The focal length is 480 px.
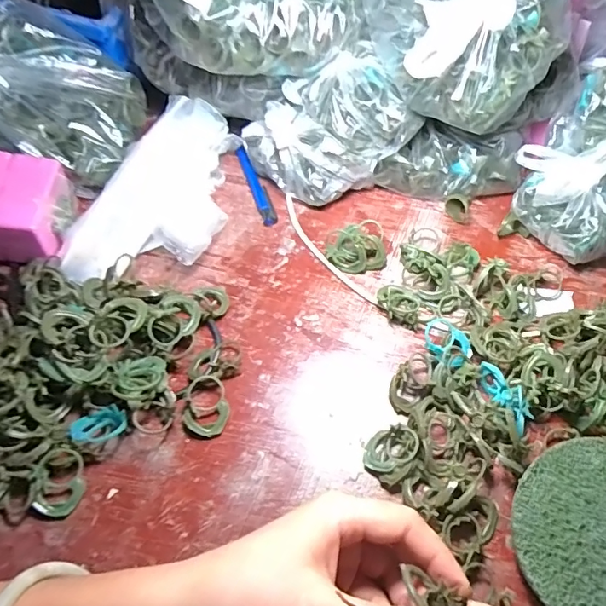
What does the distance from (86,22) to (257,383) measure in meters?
0.336

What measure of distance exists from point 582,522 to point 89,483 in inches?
11.80

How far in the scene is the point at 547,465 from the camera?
26.8 cm

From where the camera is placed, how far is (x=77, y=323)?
0.336 metres

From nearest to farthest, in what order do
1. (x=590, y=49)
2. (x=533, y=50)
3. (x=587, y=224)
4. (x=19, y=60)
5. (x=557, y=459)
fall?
(x=557, y=459) → (x=533, y=50) → (x=587, y=224) → (x=590, y=49) → (x=19, y=60)

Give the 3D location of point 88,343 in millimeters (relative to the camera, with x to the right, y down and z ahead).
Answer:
(-131, 27, 331)

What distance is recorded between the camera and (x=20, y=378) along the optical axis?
1.086ft

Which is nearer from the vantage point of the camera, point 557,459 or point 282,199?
point 557,459

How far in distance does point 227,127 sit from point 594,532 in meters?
0.414

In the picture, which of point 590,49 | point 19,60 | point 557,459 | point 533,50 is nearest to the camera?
point 557,459

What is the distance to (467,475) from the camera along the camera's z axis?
0.275 m

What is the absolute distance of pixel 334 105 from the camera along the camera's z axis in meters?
0.381

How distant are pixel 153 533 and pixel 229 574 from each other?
100mm

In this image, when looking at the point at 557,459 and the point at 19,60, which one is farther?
the point at 19,60

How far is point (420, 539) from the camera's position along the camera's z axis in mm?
236

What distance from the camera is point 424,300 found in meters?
0.363

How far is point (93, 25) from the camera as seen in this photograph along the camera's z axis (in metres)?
0.432

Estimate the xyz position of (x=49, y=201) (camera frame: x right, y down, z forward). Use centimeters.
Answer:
(-17.8, -7.2, 39.0)

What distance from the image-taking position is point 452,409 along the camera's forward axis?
31.4 cm

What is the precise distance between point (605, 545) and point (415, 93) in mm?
328

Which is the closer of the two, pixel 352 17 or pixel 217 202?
pixel 352 17

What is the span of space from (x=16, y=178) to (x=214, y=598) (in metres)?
0.325

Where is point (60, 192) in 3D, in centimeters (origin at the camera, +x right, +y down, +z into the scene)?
(-17.4, -8.1, 39.8)
